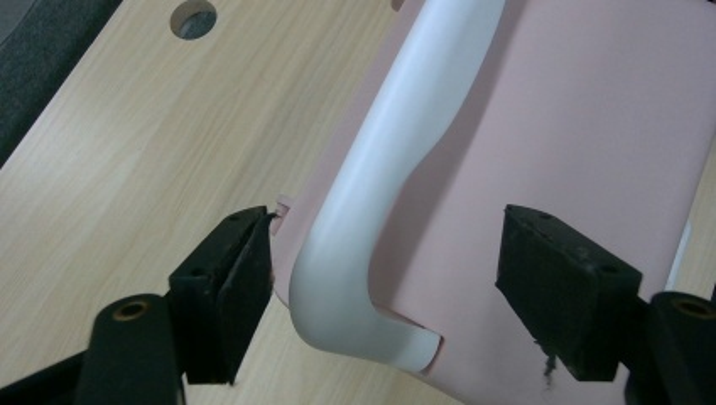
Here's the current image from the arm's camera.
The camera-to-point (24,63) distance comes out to one hundred twelve centimetres.
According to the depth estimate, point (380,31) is thirty-six centimetres from the camera.
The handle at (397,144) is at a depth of ten centimetres.
